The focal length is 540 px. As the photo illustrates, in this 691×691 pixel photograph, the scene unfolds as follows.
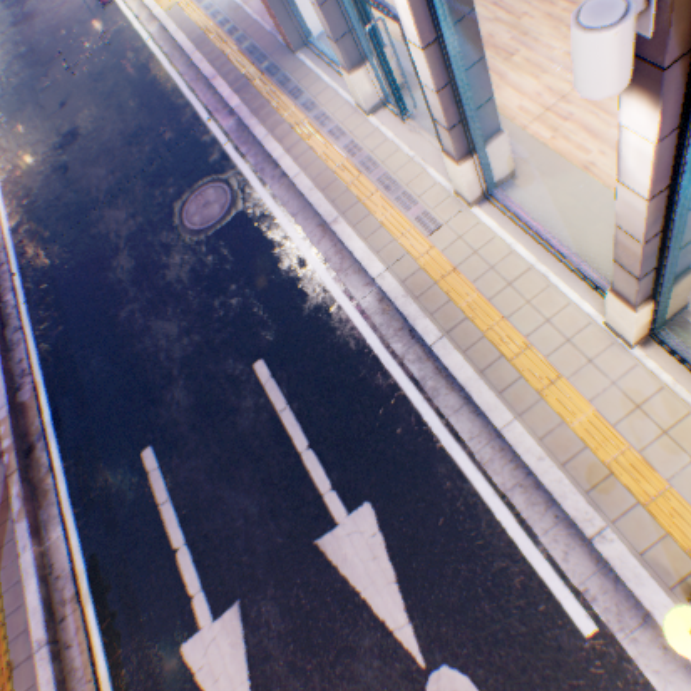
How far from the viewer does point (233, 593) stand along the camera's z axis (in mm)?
6747

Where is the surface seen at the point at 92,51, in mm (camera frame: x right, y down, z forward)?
(-6903, -8121, 14644)

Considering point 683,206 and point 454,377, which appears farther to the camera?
point 454,377

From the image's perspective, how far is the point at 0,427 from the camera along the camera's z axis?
30.7ft

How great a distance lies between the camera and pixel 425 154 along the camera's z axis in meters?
8.08

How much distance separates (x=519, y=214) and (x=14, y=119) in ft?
47.4

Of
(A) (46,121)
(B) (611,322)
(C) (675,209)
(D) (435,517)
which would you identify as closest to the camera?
(C) (675,209)

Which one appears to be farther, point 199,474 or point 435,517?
point 199,474

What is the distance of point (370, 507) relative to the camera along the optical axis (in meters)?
6.47

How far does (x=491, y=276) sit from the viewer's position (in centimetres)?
680

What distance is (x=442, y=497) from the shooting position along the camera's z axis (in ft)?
20.3

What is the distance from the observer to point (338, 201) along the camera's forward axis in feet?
27.6

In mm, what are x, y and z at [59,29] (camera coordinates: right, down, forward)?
(-8632, -9622, 16172)

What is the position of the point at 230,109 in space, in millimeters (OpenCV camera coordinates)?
(-2354, -4889, 10930)

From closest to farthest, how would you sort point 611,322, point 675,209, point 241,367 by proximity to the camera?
1. point 675,209
2. point 611,322
3. point 241,367

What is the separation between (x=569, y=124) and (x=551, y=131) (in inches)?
10.1

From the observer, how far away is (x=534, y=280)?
654 cm

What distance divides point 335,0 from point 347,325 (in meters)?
4.59

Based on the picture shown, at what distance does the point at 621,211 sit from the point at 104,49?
15190 millimetres

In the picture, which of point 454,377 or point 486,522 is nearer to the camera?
point 486,522

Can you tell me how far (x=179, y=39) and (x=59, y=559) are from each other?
37.2ft

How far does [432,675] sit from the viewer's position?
18.2 feet

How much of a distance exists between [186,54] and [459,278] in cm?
976
